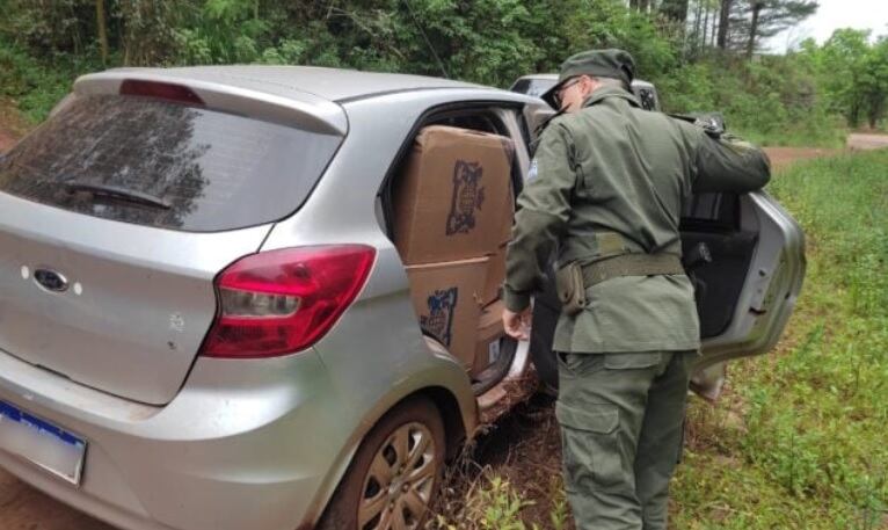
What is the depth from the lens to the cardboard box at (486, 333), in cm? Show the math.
Edge pixels: (497, 300), (473, 376)
True span across the line of sight ≈ 35.1 cm
Span in the image = √((497 - 473)² + (376 - 300)²) = 80 px
Focal length ≈ 750 px
Depth = focal length × true span / span in the image = 750 × 35.1 / 80 = 329.1 cm
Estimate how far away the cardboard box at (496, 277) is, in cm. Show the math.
Edge pixels: (501, 242), (492, 303)
True span across the line of sight ≈ 26.4 cm
Span in the image = √((501 - 492)² + (303 - 242)²) = 62 px
Depth = focal length × true span / span in the image = 750 × 26.4 / 62 = 319.4 cm
